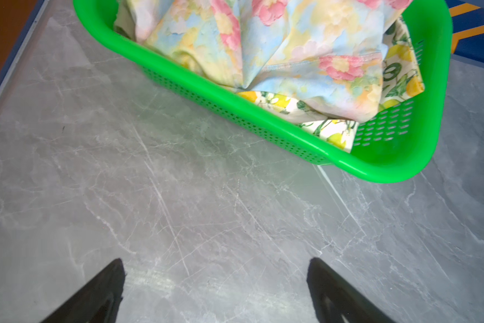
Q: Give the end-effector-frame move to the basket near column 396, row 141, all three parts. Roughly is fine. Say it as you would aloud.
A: Right nineteen centimetres, up two centimetres, forward twelve centimetres.
